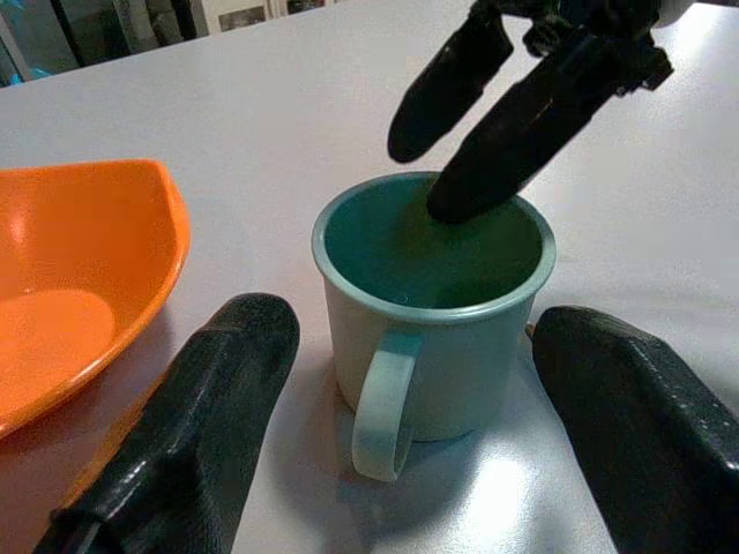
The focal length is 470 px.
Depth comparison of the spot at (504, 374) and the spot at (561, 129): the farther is the spot at (504, 374).
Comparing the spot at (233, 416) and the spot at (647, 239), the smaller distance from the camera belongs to the spot at (233, 416).
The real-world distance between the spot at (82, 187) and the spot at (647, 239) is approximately 32.6 cm.
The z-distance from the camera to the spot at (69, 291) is 24.8 cm.
